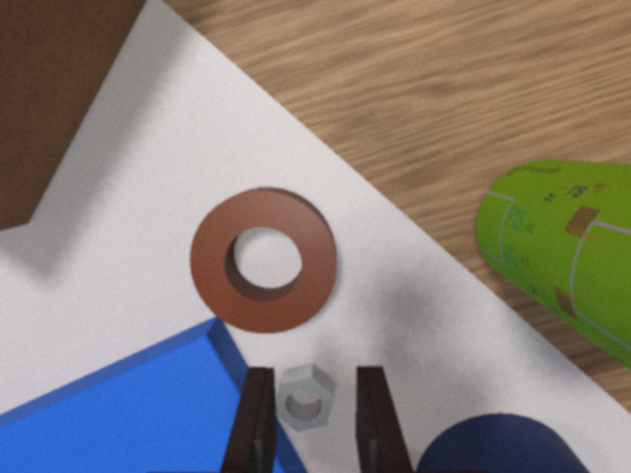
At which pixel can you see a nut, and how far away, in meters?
(304, 411), 0.204 meters

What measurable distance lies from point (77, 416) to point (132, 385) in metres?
0.031

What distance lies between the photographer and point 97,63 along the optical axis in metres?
0.170

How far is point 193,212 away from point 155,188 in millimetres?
20

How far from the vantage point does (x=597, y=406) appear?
205mm

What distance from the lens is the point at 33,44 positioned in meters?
0.134

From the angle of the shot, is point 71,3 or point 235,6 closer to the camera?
point 71,3

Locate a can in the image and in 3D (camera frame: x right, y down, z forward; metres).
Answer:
[591, 253], at (0.067, 0.004, 0.105)

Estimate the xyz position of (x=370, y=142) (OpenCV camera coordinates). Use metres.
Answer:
(0.023, -0.040, 0.184)

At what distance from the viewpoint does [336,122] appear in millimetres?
183

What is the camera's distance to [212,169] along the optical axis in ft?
0.618

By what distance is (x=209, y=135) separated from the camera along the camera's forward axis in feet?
0.608

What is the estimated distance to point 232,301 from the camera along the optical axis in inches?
7.09

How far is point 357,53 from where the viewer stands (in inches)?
6.98

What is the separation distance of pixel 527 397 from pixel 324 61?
18.0 centimetres

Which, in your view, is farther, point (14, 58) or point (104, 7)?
point (104, 7)

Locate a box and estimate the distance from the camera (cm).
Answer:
(118, 439), 19.0 cm

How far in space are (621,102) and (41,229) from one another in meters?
0.256

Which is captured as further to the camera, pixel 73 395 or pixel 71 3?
pixel 73 395

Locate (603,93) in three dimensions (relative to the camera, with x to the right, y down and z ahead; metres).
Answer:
(0.116, -0.058, 0.178)
